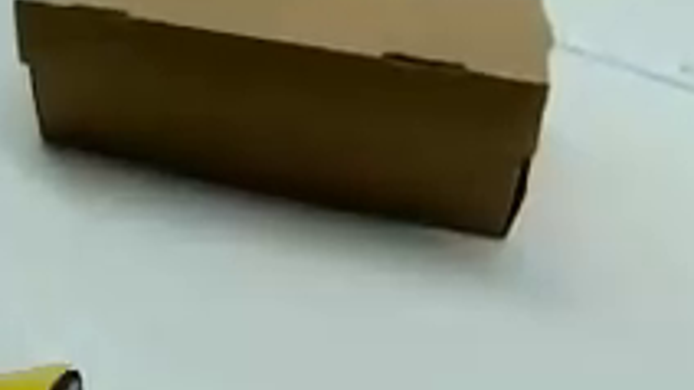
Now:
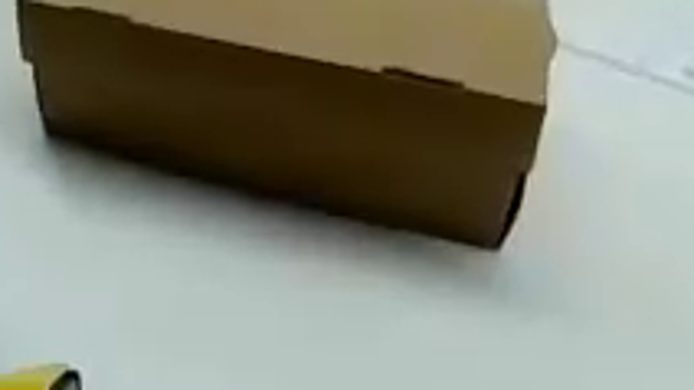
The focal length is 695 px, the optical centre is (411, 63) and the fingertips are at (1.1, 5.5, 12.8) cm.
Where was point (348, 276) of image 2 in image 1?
[351, 270]
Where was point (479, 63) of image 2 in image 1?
[477, 50]
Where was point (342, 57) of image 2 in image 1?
[341, 44]
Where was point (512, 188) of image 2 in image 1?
[516, 176]
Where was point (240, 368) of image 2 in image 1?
[245, 362]
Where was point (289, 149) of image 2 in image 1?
[290, 143]
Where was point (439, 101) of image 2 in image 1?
[441, 86]
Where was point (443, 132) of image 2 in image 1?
[444, 120]
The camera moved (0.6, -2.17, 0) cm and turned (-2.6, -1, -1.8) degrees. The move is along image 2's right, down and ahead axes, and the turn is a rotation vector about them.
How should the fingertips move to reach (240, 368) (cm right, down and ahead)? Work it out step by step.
In image 1: (245, 362)
Lens distortion: too large to triangulate
Depth by eye ≈ 28.0 cm
Right of the camera ≈ -7.6 cm
Down from the camera ≈ 13.5 cm
From the fingertips = (right, down, depth) - fingertips = (-7.6, 13.5, 28.0) - (1.1, 5.5, 12.8) = (-8.7, 8.0, 15.2) cm
Between the fingers? no
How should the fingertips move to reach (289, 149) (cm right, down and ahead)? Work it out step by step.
In image 1: (290, 143)
Lens distortion: small
Corrected for the turn = (290, 143) rotated by (2.6, 1, 1.8) degrees = (301, 107)
Disparity in y = 107 - 149 = -42 px
Pixels from centre = 107 - 63 = 44 px
Depth = (focal length * move down - pixels from centre * move ahead) / disparity = (695 * (-2.17) - 44 * 0) / (-42) = (-1508.15 - 0) / (-42) = -1508.15 / (-42) = 35.9 cm
Right of the camera = (x - centre x) * depth / focal length = (289 - 411) * 35.9 / 695 = -6.3 cm
Down from the camera = (y - centre y) * depth / focal length = (149 - 63) * 35.9 / 695 = 4.4 cm
From the fingertips = (right, down, depth) - fingertips = (-6.3, 4.4, 35.9) - (1.1, 5.5, 12.8) = (-7.4, -1.1, 23.1) cm
Between the fingers? no
